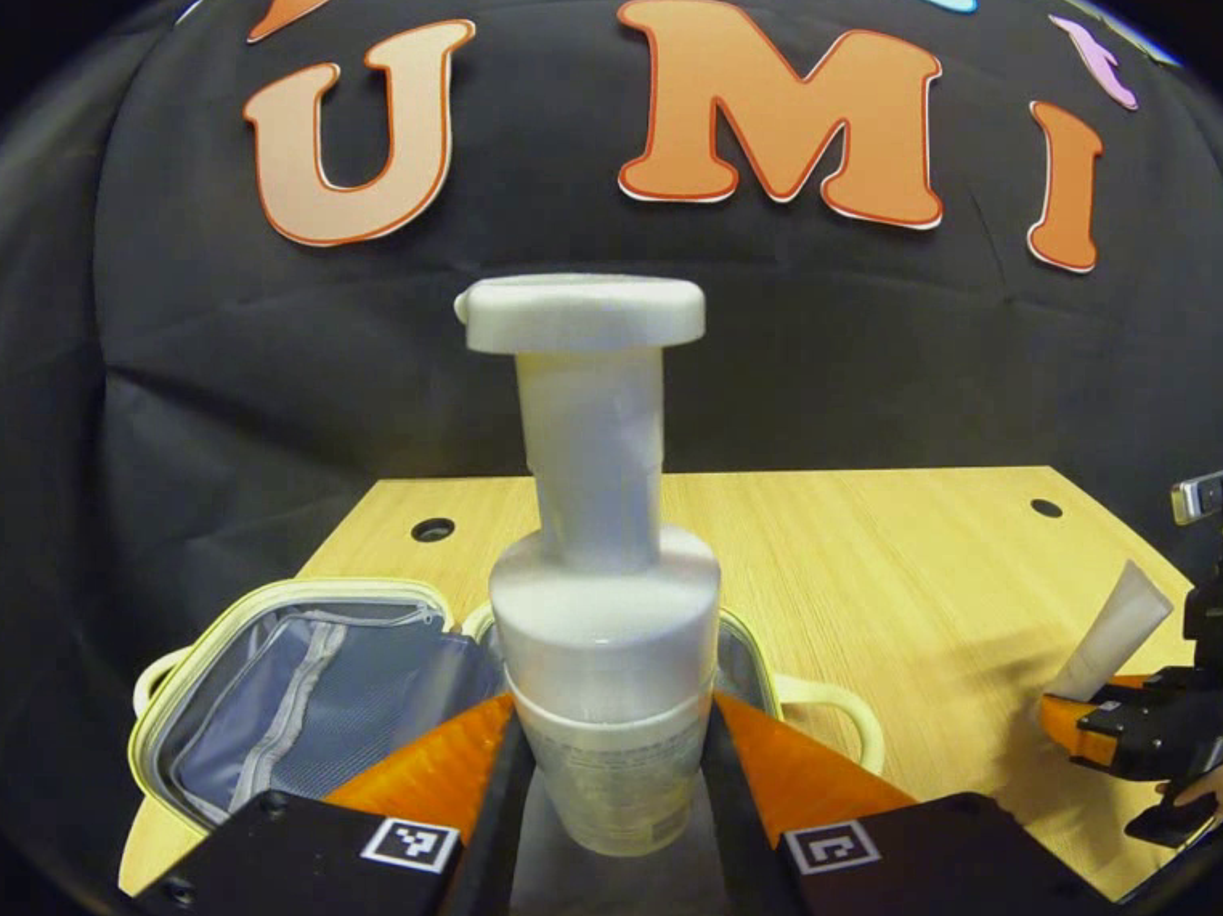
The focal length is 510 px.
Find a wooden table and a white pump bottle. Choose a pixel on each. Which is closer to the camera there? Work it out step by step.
Wooden table: at (878, 575), depth: about 49.5 cm
White pump bottle: at (597, 607), depth: about 8.8 cm
Compare the depths: 8.8 < 49.5
Closer: white pump bottle
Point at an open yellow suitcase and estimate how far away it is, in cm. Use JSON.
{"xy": [300, 687], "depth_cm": 32.2}
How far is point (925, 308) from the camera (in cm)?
52.7
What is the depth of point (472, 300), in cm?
7.2
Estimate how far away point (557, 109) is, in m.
0.38
